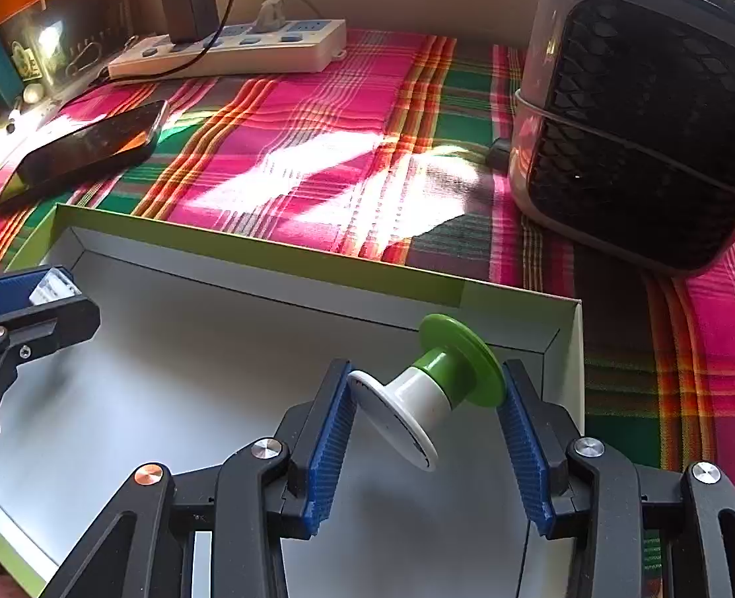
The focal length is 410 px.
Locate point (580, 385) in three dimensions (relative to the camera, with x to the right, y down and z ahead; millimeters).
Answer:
(57, 25, 98)

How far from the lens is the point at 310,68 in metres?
0.286

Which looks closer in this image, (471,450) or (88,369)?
(471,450)

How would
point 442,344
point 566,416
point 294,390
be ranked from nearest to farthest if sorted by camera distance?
point 566,416 → point 442,344 → point 294,390

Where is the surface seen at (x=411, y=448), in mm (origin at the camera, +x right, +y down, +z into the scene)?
(10, 39, 100)

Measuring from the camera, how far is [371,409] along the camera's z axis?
10.4 centimetres

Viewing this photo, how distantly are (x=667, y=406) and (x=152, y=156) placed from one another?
31.7 centimetres

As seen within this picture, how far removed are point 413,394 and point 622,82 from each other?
12.3 cm

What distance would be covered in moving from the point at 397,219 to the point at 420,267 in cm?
3.1

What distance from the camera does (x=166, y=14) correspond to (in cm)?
28.2

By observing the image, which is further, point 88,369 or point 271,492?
point 88,369

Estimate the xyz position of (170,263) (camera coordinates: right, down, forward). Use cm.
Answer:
(-8.9, -1.4, 16.7)

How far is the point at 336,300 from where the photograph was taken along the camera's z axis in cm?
14.8

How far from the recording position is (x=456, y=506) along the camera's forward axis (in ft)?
0.376

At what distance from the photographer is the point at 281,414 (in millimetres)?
136

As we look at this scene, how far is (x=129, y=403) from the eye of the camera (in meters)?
0.139

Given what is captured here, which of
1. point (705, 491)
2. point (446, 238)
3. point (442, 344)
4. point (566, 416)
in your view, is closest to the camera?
point (705, 491)

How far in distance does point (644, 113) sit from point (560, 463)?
120 millimetres

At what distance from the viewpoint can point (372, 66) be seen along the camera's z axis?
29.4 cm

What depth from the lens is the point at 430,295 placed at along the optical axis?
0.131m

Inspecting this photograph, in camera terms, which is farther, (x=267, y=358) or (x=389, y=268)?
(x=267, y=358)

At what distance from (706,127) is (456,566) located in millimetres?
169

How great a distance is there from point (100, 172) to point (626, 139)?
30.4 centimetres
